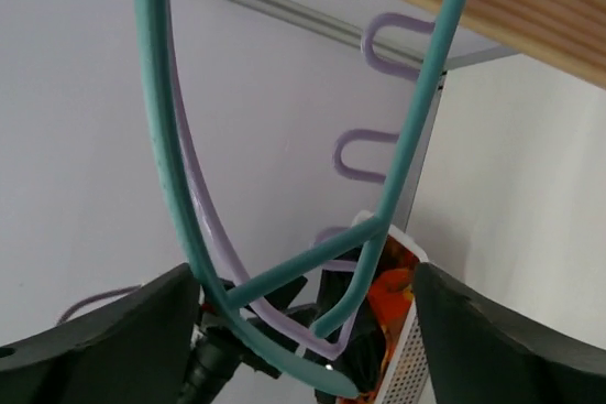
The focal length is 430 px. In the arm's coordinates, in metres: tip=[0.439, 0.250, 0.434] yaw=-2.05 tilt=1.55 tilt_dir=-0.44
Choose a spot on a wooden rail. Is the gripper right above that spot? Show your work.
Wooden rail: pixel (548, 0)
Where the gripper would land: right of the picture
Error right in the picture ≈ 0.080 m (measured parallel to the ground, though from here the point appears left of the landing spot)
Error up in the picture ≈ 0.115 m
Picture right, in the arm's axes = (cos(yaw), sin(yaw)) = (cos(-2.05), sin(-2.05)) = (-0.461, -0.887)
Picture up, in the arm's axes = (-sin(yaw), cos(yaw)) = (0.887, -0.461)
Move = error right × picture right + error up × picture up = 0.080 × (-0.461, -0.887) + 0.115 × (0.887, -0.461) = (0.065, -0.124) m
New position = tip + move = (0.439, 0.250) + (0.065, -0.124) = (0.504, 0.126) m
Distance to move = √(0.065² + (-0.124)²) = 0.140 m
Lined up (within 0.02 m)? 0.140 ≥ 0.02, so no
